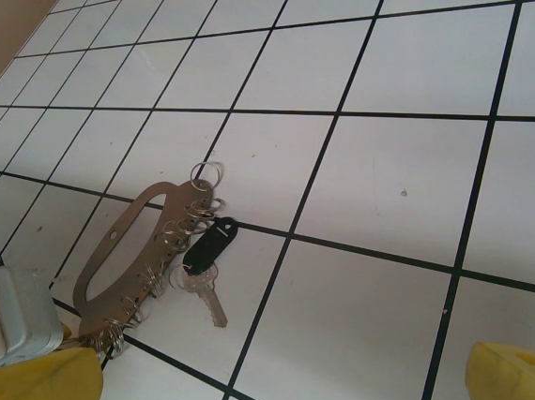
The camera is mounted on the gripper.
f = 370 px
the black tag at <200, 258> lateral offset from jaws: Left 0.054 m
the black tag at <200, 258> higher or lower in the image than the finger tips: Higher
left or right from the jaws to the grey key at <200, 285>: Left
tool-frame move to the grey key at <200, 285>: Left 0.052 m, then down 0.074 m, then forward 0.140 m
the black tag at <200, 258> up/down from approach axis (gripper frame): Down 0.062 m
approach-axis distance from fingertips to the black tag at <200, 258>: 0.155 m
